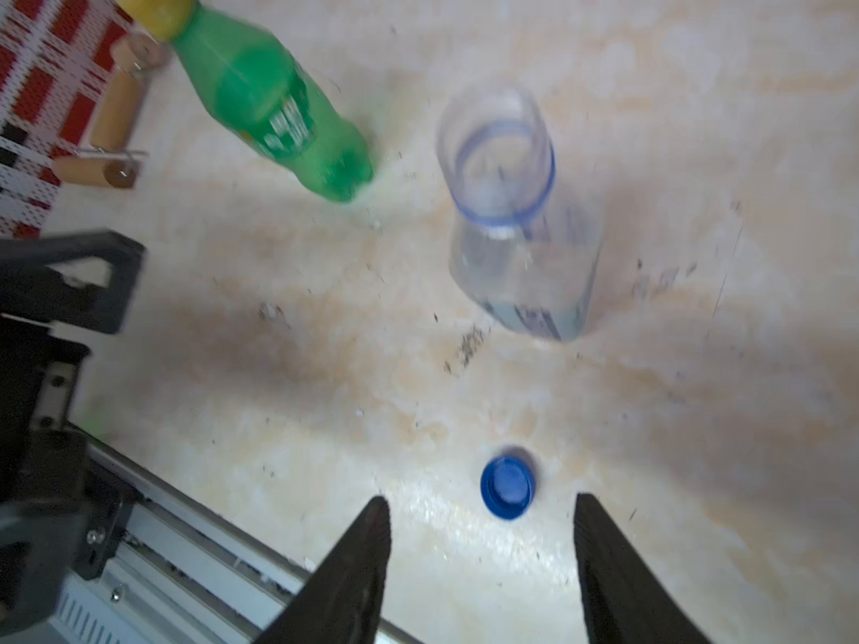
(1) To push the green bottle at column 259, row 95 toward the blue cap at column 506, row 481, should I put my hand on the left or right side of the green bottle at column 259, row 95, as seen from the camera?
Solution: Left
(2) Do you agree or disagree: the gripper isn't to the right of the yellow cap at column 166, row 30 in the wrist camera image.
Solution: Disagree
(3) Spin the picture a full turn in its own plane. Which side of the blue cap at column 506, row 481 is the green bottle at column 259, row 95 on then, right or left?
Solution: Left
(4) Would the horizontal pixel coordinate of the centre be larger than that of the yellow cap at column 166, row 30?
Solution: Yes
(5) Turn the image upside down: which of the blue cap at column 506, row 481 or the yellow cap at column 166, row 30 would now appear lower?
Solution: The yellow cap
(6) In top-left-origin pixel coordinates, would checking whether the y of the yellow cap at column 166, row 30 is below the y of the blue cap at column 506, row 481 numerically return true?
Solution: Yes
